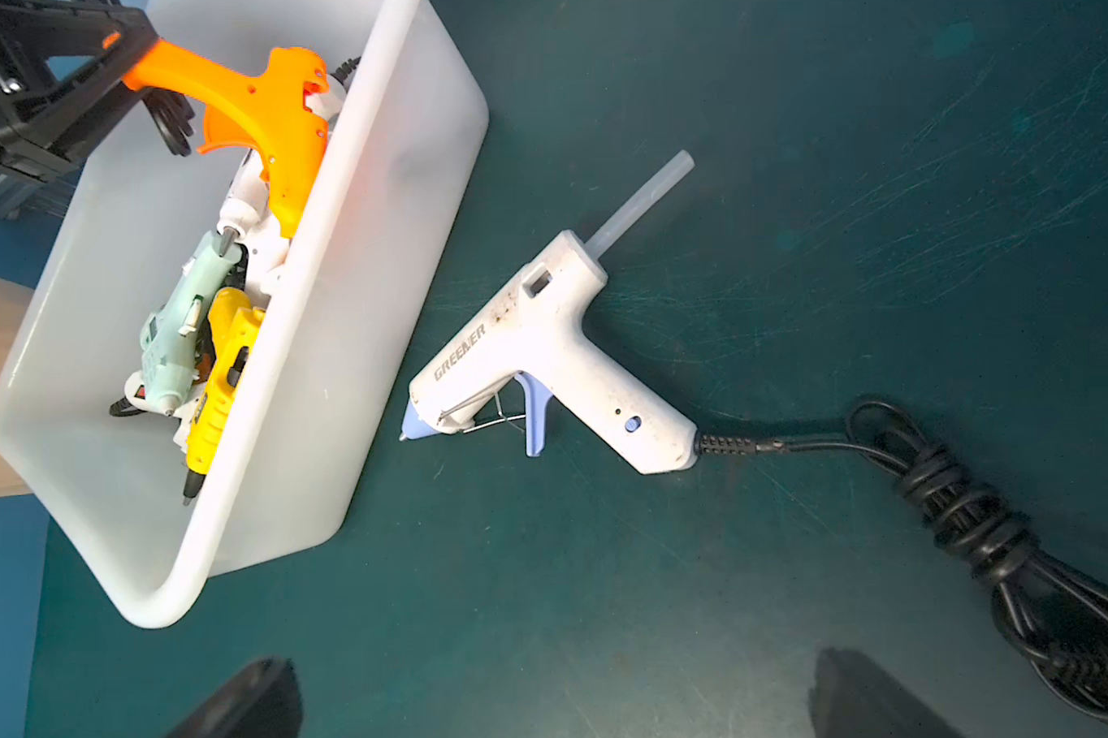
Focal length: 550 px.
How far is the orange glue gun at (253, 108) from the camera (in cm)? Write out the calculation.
Real span ≈ 9.2 cm
Opposite edges: (214, 150), (309, 50)
Apparent span = √((309 - 214)² + (150 - 50)²) = 138 px
Depth = focal length · real span / apparent span = 550 · 9.2 / 138 = 36.7 cm
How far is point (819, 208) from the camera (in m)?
0.291
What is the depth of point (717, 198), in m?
0.318
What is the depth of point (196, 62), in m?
0.322
